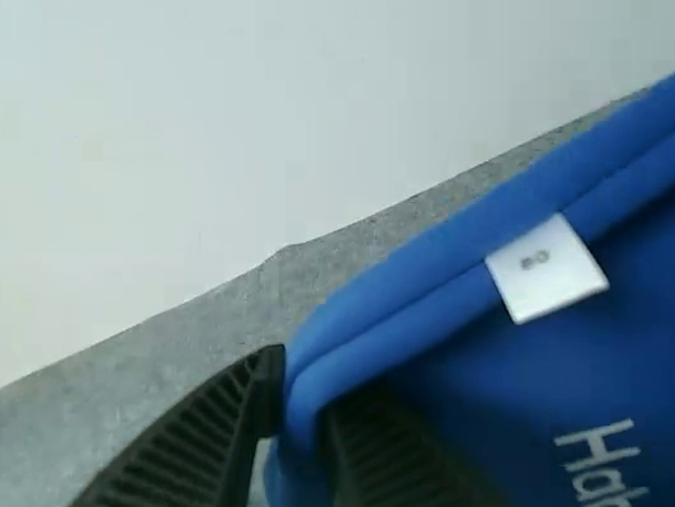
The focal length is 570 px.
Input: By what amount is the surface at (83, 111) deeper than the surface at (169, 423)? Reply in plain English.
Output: It's 336 mm deeper.
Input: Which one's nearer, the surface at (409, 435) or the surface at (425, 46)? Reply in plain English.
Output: The nearer one is the surface at (409, 435).
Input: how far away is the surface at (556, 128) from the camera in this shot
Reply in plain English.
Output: The depth is 509 mm.
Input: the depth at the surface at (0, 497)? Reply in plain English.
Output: Maybe 488 mm.
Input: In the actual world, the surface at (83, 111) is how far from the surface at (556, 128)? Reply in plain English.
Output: I'd say 392 mm.
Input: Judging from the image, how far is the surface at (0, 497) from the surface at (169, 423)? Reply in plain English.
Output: It comes to 501 mm.
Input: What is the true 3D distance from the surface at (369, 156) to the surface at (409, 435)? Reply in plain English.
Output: Estimated: 419 mm.
